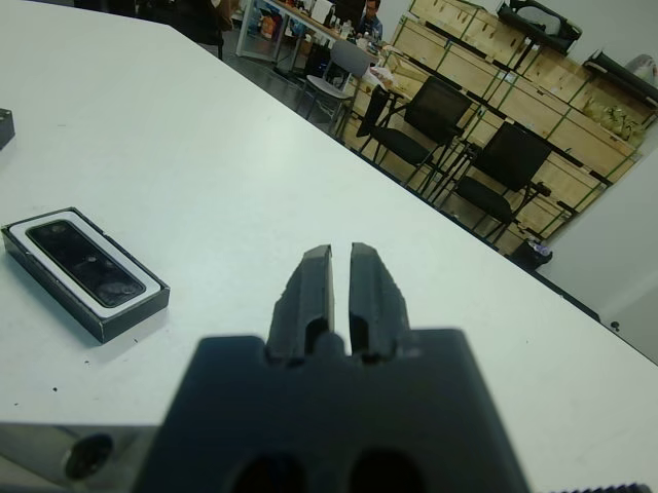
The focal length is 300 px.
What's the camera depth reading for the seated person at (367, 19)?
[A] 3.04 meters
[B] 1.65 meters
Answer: A
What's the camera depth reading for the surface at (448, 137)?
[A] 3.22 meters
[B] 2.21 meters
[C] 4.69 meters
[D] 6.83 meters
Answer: B
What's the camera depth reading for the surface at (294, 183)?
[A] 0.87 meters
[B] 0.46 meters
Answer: B
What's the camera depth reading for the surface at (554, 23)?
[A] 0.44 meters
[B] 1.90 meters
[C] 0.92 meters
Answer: B
